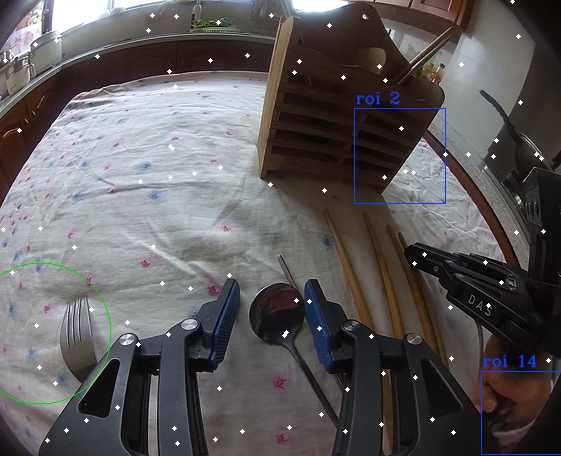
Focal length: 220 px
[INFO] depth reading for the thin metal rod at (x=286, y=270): 141 mm
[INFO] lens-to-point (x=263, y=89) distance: 327 mm
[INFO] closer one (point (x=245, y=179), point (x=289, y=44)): point (x=289, y=44)
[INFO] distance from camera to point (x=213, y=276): 128 mm
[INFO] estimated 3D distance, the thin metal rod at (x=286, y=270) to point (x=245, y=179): 87 mm
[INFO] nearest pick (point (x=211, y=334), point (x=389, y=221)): point (x=211, y=334)
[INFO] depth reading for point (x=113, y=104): 237 mm
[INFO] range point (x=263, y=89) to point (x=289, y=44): 268 mm
